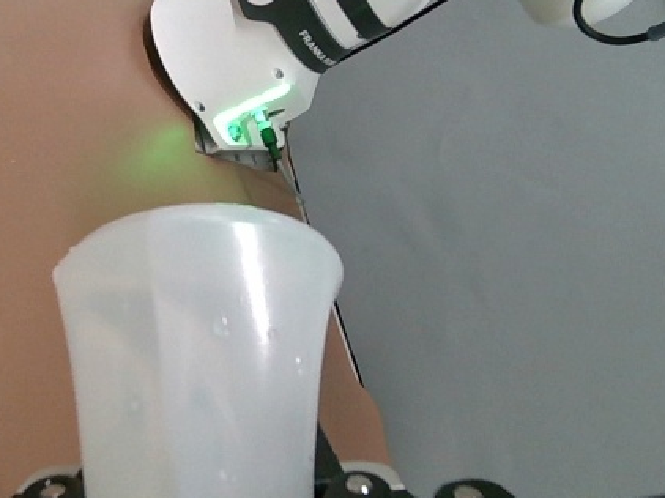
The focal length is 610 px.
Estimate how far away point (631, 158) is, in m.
1.061
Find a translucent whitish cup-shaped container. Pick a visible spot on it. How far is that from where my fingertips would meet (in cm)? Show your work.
Where the fingertips would meet: pixel (220, 431), depth ~ 16.4 cm
Translucent whitish cup-shaped container: pixel (196, 308), depth ~ 11.7 cm
Forward = object depth - fingertip depth = 11.7 - 16.4 = -4.7 cm
Right of the fingertips ~ -0.2 cm
Down from the fingertips ~ -4.1 cm
Distance = sqrt(forward**2 + right**2 + down**2) = sqrt((-4.7)**2 + (-0.2)**2 + (-4.1)**2) = 6.2 cm
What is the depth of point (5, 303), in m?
0.317
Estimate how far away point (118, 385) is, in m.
0.118
